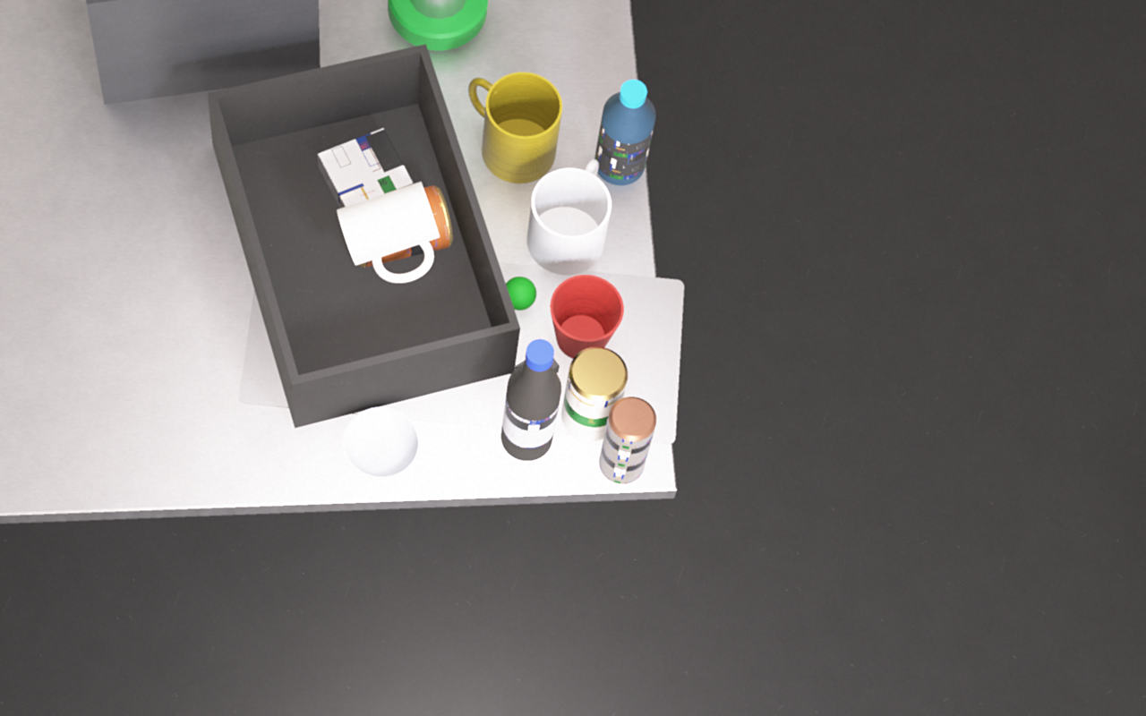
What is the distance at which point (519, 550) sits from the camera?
3.50 metres

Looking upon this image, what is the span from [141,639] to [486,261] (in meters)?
0.88

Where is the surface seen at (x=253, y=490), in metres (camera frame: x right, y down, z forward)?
(-0.357, 0.149, 2.828)

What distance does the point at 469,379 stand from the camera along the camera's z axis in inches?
113.67

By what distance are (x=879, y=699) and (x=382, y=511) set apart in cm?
73.0

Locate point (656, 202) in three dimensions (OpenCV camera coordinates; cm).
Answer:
(12.4, -23.0, 374.8)

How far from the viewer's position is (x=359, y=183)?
2961mm

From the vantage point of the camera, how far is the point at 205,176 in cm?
298.9

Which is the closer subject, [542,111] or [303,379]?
[303,379]

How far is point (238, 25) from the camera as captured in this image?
2.92 meters

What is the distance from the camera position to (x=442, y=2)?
3.03 m

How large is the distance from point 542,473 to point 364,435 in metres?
0.20

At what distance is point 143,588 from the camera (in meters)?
3.44

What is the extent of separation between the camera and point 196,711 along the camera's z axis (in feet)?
11.06

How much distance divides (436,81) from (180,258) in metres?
0.36

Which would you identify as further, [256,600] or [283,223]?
[256,600]
